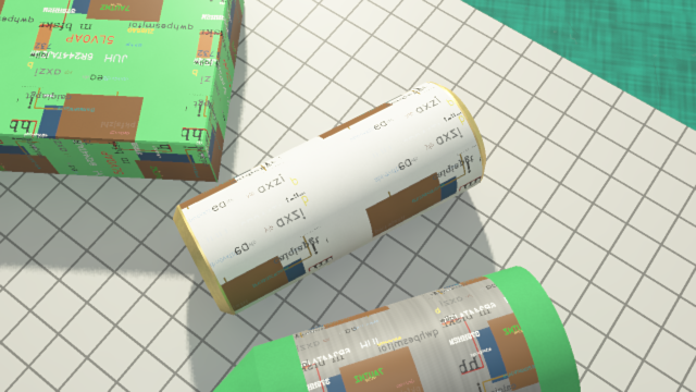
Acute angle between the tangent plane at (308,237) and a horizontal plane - 48 degrees
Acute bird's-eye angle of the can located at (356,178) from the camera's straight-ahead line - 61 degrees
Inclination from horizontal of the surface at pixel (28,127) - 0 degrees
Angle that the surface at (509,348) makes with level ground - 7 degrees
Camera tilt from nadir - 25 degrees
